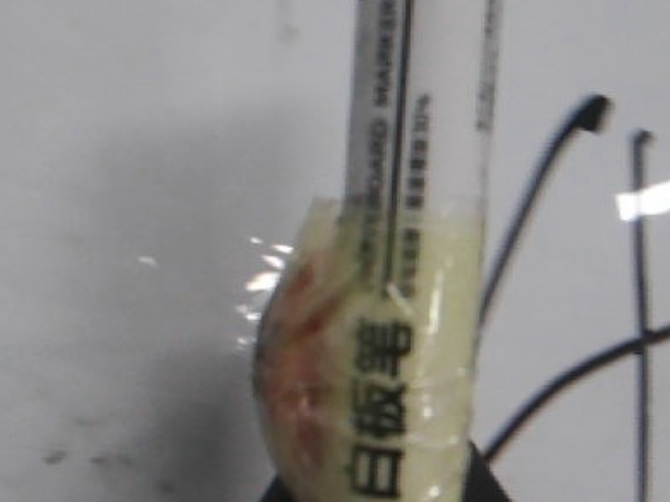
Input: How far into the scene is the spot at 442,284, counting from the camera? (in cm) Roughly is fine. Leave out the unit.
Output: 9
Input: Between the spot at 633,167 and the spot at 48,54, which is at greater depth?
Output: spot at 633,167
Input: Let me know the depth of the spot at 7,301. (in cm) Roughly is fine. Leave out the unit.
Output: 15
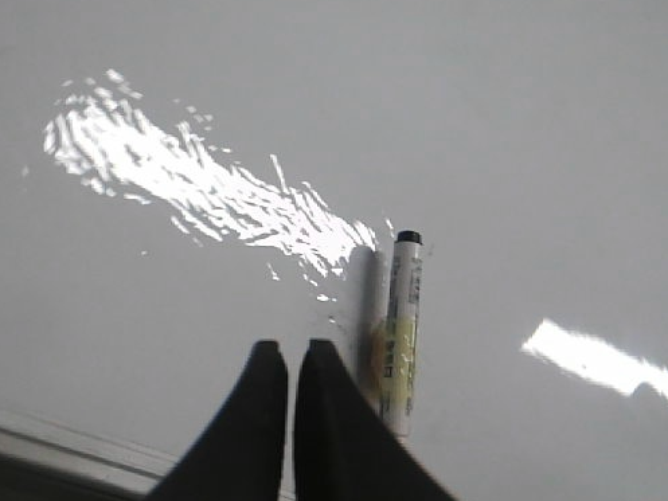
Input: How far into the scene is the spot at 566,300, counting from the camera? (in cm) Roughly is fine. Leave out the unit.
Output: 47
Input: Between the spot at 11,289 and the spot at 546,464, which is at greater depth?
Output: spot at 546,464
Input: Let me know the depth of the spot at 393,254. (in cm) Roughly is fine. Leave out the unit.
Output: 39
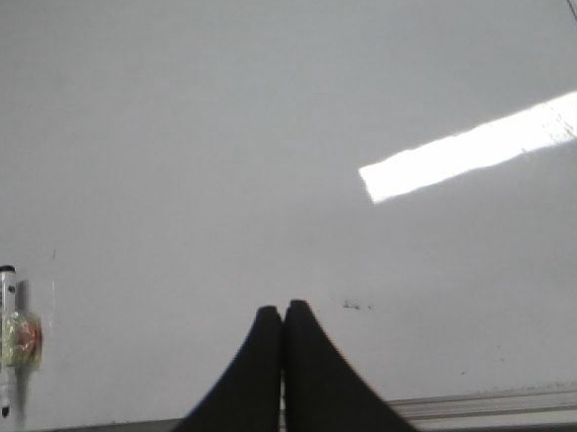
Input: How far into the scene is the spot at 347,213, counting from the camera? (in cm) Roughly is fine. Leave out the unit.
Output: 34
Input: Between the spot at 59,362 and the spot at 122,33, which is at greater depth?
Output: spot at 122,33
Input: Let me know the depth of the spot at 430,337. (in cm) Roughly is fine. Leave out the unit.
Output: 30
